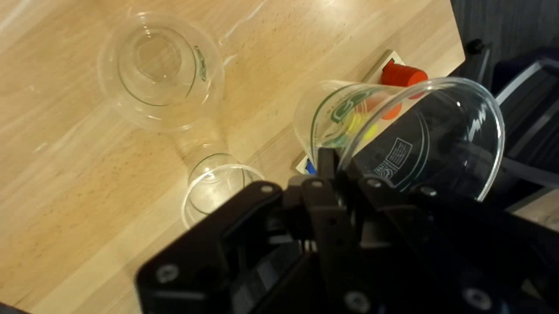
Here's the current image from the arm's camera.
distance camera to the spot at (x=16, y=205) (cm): 35.9
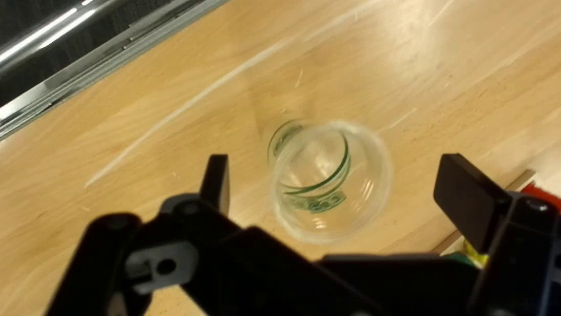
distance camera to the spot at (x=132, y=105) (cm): 34.1
